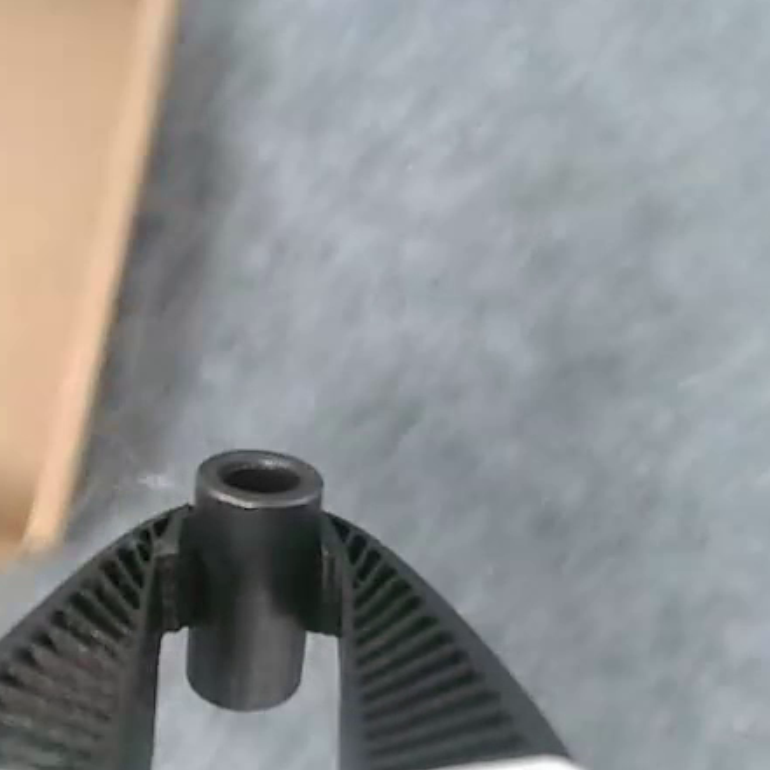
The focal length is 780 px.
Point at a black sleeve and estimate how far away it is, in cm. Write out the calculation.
Position in the image: (254, 591)
Edges: (233, 451), (275, 706)
Size in the image = √((275 − 233)² + (706 − 451)²) = 258 px
True size ≈ 3.8 cm
Distance = focal length × true size / size in the image = 780 × 3.8 / 258 = 11.5 cm
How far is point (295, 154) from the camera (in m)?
0.221
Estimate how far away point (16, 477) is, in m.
0.190
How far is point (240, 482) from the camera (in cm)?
11.6
